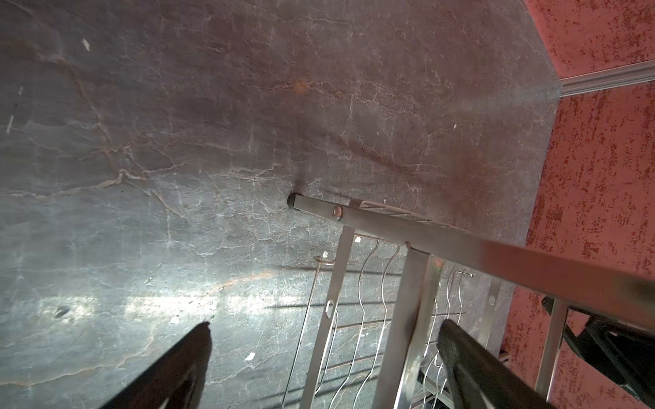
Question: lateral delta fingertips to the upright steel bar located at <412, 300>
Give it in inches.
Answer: 1.6 right

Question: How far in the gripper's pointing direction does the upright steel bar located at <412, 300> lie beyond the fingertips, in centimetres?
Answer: 1.2

